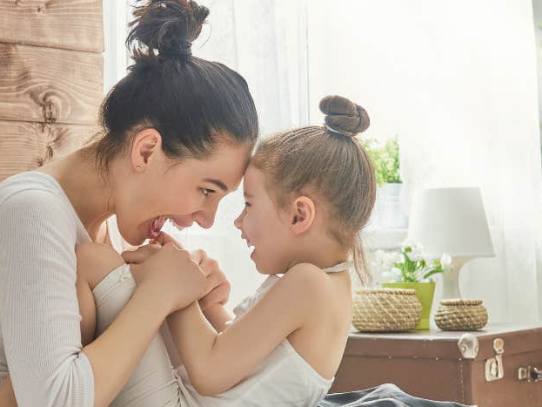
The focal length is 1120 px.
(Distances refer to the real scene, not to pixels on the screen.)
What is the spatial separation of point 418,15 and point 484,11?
0.28 metres

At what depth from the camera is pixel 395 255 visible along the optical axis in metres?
3.11

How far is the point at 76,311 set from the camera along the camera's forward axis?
1.55 metres

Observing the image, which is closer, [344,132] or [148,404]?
[148,404]

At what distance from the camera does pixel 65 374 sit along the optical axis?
1484 millimetres

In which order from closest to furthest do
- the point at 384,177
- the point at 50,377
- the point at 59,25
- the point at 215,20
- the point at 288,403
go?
the point at 50,377
the point at 288,403
the point at 59,25
the point at 215,20
the point at 384,177

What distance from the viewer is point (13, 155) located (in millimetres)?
2412

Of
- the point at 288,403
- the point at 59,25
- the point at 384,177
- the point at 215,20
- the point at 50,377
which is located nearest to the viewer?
the point at 50,377

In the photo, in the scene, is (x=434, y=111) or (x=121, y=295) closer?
(x=121, y=295)

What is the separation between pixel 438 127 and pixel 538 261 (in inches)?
26.0

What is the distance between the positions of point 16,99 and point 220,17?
743 millimetres

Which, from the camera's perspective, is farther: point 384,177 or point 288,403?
point 384,177

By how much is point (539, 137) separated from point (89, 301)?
2.72m

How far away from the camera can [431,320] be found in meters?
3.24

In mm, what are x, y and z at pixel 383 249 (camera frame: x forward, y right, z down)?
(3737, 377, 155)

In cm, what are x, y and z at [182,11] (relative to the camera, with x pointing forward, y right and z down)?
(181, -14, -31)

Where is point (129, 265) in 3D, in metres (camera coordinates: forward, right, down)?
(1.74, -0.22, 0.10)

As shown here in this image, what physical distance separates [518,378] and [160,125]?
1.49 metres

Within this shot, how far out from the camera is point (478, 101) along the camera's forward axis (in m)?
3.92

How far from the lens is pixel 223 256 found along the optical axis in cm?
299

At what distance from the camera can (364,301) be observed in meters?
2.88

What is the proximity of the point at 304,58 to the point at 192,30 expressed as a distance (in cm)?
145

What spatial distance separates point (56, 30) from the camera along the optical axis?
8.24 ft
